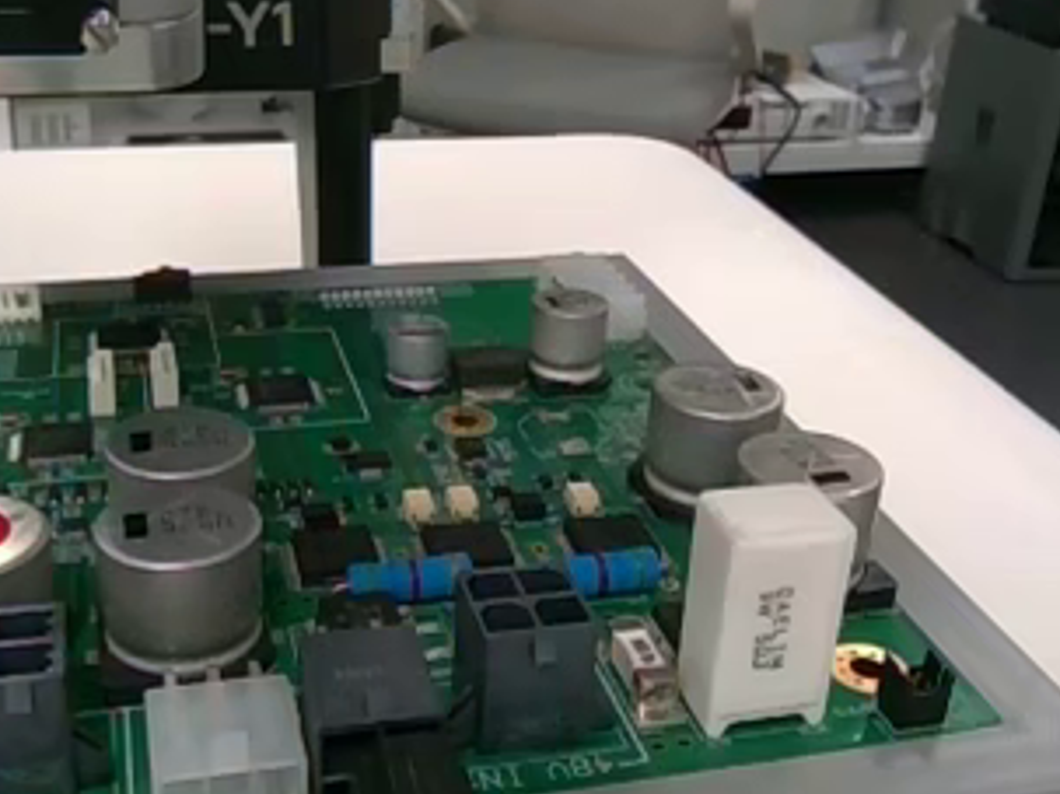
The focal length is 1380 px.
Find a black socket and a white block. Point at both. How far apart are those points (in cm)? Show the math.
Black socket: pixel (379, 673), depth ≈ 13.5 cm
White block: pixel (771, 592), depth ≈ 13.9 cm
Gap across the image ≈ 4.0 cm
Depth gap = 13.9 − 13.5 = 0.4 cm
Distance = √(gap across the image² + depth gap²) = √(4.0² + 0.4²) = 4.0 cm
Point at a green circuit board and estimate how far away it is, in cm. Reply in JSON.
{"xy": [467, 470], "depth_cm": 19.7}
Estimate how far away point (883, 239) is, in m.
2.830
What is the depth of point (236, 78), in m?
0.236
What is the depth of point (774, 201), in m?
2.999
